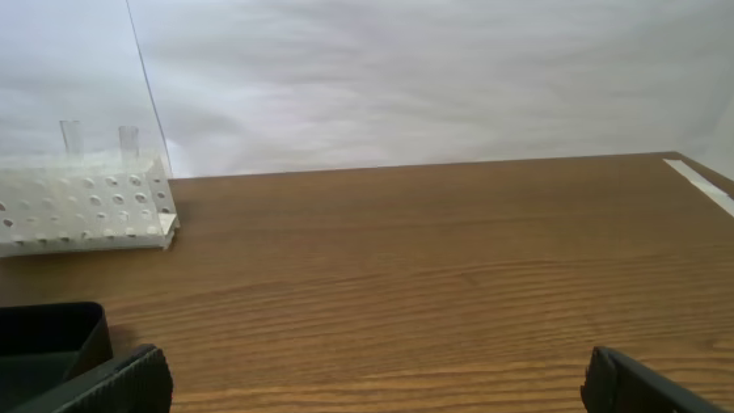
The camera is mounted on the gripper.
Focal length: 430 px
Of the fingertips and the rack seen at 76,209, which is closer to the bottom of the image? the fingertips
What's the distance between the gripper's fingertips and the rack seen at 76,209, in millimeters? ~446 mm
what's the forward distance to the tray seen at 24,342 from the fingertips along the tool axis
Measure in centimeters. ~13.8 cm
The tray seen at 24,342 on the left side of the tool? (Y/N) Y
